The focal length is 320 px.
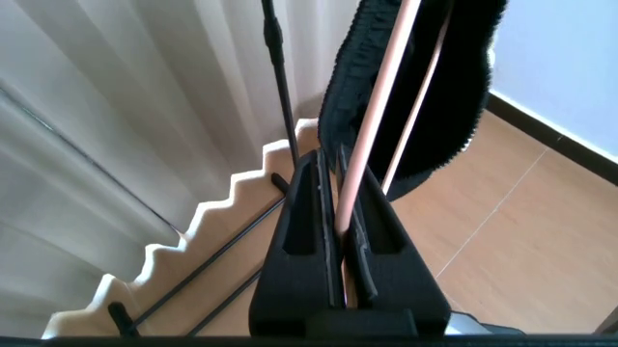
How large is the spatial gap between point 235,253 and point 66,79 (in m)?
0.803

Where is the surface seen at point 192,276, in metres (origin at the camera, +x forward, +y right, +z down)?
(1.184, -0.429, 0.388)

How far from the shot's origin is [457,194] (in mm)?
1308

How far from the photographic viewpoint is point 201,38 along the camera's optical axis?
775 millimetres

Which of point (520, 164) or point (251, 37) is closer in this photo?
point (251, 37)

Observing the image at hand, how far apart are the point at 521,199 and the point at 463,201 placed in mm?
235

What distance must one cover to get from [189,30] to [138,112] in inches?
9.88

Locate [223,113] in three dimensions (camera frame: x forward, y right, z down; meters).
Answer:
(0.989, -0.260, -0.192)

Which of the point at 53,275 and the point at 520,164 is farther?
the point at 520,164

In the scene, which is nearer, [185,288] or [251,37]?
[251,37]

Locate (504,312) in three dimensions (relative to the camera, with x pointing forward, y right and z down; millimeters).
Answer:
(1048, 671, 471)

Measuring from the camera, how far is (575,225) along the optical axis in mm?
1188

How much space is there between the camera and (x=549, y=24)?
115.2cm

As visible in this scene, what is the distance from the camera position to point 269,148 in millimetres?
1315

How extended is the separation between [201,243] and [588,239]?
4.852 feet

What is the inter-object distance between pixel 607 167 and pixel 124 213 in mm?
1809

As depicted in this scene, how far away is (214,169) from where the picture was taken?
113.2 cm

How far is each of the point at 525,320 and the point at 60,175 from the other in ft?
4.766

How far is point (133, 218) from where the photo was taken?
1021mm

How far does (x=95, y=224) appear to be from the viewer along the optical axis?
0.936 metres

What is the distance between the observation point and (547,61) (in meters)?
1.239
